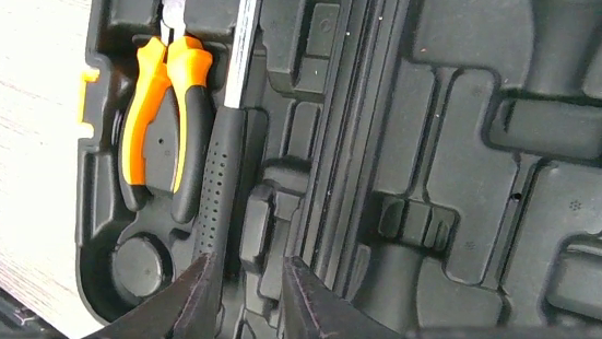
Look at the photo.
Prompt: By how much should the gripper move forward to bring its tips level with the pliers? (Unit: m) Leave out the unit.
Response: 0.109

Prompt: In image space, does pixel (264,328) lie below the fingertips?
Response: yes

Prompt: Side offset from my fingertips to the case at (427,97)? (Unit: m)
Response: 0.068 right

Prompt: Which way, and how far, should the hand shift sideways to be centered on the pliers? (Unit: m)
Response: 0.037 left

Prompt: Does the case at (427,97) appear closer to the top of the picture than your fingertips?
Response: yes

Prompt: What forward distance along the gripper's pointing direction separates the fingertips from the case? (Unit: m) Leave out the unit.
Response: 0.055

